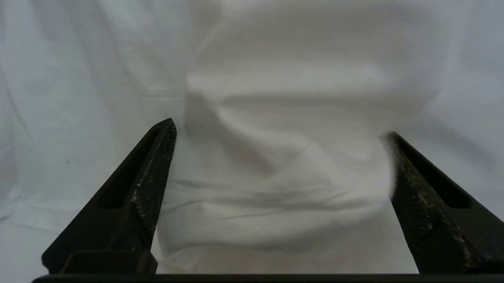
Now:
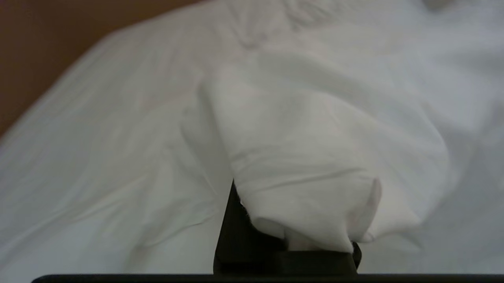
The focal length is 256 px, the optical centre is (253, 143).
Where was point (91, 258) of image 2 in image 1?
out of view
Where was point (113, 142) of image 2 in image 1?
out of view
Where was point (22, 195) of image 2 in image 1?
out of view
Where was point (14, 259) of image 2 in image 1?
out of view
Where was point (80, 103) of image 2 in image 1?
out of view
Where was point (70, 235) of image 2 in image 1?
out of view
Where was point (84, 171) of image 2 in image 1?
out of view
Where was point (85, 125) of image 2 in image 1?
out of view
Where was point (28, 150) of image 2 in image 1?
out of view
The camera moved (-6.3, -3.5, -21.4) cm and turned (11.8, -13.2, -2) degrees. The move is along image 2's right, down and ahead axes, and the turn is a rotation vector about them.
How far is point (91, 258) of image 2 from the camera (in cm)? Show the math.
Same point in image 1: out of view, so can't triangulate
Depth ~ 41.0 cm
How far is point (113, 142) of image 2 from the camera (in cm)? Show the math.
Same point in image 1: out of view, so can't triangulate
Depth ~ 81.7 cm
